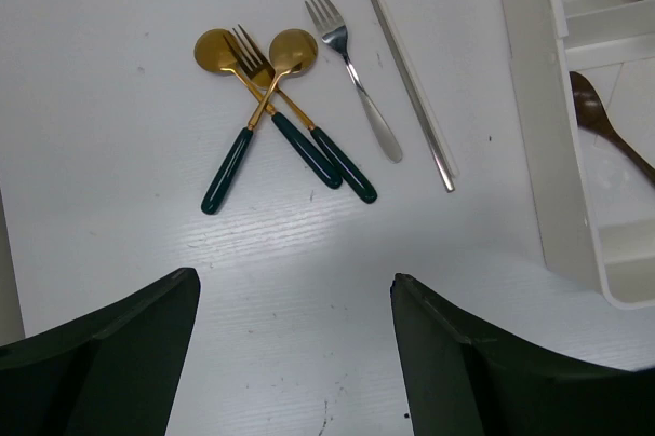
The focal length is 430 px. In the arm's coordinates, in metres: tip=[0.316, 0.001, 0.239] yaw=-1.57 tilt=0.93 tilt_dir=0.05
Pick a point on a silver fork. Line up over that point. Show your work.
Silver fork: at (329, 23)
Going straight down, the gripper lands at: (321, 263)
Offset right in the image ≈ 0.007 m
Offset up in the image ≈ 0.209 m
Image right, in the arm's axes = (cos(yaw), sin(yaw)) = (cos(-1.57), sin(-1.57)) = (0.001, -1.000)
Image up, in the arm's axes = (-sin(yaw), cos(yaw)) = (1.000, 0.001)
Move = offset right · image right + offset up · image up = 0.007 · (0.001, -1.000) + 0.209 · (1.000, 0.001) = (0.209, -0.007) m
Target = tip + move = (0.316, 0.001) + (0.209, -0.007) = (0.525, -0.006) m
Distance to move = √(0.209² + (-0.007)²) = 0.209 m
Lined up to begin with (within 0.02 m)? 0.209 ≥ 0.02, so no
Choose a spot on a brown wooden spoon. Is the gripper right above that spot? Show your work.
Brown wooden spoon: at (591, 114)
Going straight down, the gripper lands at: (321, 263)
Offset right in the image ≈ 0.223 m
Offset up in the image ≈ 0.124 m
Image right, in the arm's axes = (cos(yaw), sin(yaw)) = (cos(-1.57), sin(-1.57)) = (0.001, -1.000)
Image up, in the arm's axes = (-sin(yaw), cos(yaw)) = (1.000, 0.001)
Move = offset right · image right + offset up · image up = 0.223 · (0.001, -1.000) + 0.124 · (1.000, 0.001) = (0.124, -0.223) m
Target = tip + move = (0.316, 0.001) + (0.124, -0.223) = (0.440, -0.222) m
Distance to move = √(0.124² + (-0.223)²) = 0.255 m
Lined up (within 0.02 m)? 0.255 ≥ 0.02, so no
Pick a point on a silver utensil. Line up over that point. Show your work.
Silver utensil: at (435, 145)
Going straight down, the gripper lands at: (321, 263)
Offset right in the image ≈ 0.098 m
Offset up in the image ≈ 0.102 m
Image right, in the arm's axes = (cos(yaw), sin(yaw)) = (cos(-1.57), sin(-1.57)) = (0.001, -1.000)
Image up, in the arm's axes = (-sin(yaw), cos(yaw)) = (1.000, 0.001)
Move = offset right · image right + offset up · image up = 0.098 · (0.001, -1.000) + 0.102 · (1.000, 0.001) = (0.102, -0.098) m
Target = tip + move = (0.316, 0.001) + (0.102, -0.098) = (0.418, -0.097) m
Distance to move = √(0.102² + (-0.098)²) = 0.141 m
Lined up to begin with (within 0.02 m)? 0.141 ≥ 0.02, so no
